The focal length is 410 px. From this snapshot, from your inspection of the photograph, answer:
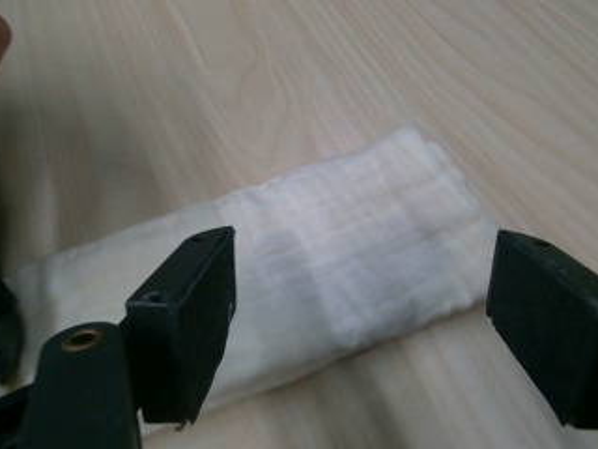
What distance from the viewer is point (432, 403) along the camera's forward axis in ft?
0.44

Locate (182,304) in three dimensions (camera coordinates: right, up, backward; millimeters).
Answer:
(-19, -13, -67)

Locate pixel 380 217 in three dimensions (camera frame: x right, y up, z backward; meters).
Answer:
(0.034, 0.003, -0.168)

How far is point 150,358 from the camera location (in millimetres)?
67

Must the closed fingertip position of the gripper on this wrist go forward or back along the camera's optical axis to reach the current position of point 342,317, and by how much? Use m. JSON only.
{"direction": "forward", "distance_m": 0.037}

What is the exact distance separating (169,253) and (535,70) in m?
0.20

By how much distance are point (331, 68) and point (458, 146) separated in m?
0.08

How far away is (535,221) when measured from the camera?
0.16m

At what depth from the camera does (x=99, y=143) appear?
0.19 meters

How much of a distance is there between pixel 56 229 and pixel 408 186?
148mm

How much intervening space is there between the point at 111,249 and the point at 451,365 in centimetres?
13.7

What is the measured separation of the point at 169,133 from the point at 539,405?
186mm

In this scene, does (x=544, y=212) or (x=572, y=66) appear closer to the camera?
(x=544, y=212)

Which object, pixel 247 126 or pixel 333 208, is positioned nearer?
pixel 333 208

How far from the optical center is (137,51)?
22.4cm

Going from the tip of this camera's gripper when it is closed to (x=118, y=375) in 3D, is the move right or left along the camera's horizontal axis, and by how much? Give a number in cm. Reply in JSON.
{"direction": "left", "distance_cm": 4.0}

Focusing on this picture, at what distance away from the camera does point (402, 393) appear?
13.6 cm

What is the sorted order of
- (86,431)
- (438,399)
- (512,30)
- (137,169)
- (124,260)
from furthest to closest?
1. (512,30)
2. (137,169)
3. (124,260)
4. (438,399)
5. (86,431)

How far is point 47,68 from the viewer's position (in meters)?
0.22

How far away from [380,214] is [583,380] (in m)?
0.11

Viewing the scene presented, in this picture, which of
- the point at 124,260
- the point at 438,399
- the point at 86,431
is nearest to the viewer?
the point at 86,431

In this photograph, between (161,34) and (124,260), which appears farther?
(161,34)

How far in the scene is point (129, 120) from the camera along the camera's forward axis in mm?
200

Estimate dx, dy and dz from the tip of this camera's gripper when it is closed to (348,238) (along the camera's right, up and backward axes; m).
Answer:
(0.005, 0.001, -0.053)

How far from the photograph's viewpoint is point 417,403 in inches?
5.27

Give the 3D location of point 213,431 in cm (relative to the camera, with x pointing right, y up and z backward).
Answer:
(-2.7, -6.7, -13.4)

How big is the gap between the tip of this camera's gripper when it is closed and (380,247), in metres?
0.05
